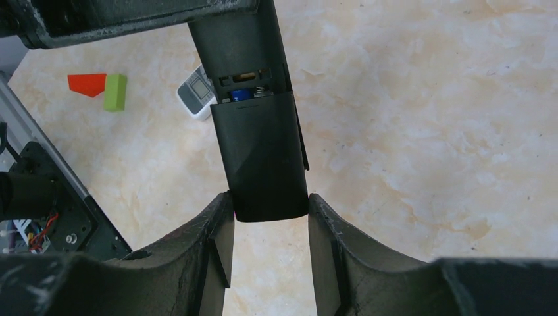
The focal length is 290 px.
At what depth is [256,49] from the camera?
0.118 m

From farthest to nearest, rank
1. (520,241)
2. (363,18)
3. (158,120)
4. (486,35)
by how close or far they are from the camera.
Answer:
(158,120)
(363,18)
(486,35)
(520,241)

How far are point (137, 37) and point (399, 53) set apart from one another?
1.166ft

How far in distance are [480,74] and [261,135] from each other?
0.244 m

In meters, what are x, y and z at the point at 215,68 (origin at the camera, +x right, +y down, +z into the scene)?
(-0.027, -0.039, 0.122)

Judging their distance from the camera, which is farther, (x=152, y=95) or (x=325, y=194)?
(x=152, y=95)

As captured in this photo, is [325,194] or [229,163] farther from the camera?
[325,194]

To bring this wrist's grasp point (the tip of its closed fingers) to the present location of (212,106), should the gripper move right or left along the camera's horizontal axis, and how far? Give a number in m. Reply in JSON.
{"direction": "left", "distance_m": 0.026}

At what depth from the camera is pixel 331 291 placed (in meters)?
0.076

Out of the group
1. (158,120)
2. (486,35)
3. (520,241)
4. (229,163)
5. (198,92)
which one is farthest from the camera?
(158,120)

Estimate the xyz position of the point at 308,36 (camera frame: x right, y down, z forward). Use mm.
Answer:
(34, -140, 321)

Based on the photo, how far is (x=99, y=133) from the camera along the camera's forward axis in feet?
1.336

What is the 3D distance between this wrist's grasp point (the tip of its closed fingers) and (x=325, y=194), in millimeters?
152

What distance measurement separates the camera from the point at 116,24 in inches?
4.28

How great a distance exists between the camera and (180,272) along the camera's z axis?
0.185 ft

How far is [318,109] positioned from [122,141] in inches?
10.78

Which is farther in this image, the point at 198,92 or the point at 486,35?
the point at 198,92

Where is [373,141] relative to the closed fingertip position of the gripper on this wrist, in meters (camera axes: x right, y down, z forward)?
(0.098, -0.039, 0.134)

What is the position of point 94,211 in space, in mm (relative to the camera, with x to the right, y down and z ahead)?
(-254, 71, 387)

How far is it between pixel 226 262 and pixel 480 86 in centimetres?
27.6

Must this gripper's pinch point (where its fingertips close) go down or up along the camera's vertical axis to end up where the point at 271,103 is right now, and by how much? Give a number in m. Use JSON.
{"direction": "up", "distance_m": 0.045}

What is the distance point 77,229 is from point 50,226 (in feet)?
0.164

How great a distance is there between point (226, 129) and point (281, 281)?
0.217 metres

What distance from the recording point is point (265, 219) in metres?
0.143

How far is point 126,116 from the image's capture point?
1.295ft

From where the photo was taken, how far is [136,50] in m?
0.405

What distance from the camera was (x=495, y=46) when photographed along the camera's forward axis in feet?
0.851
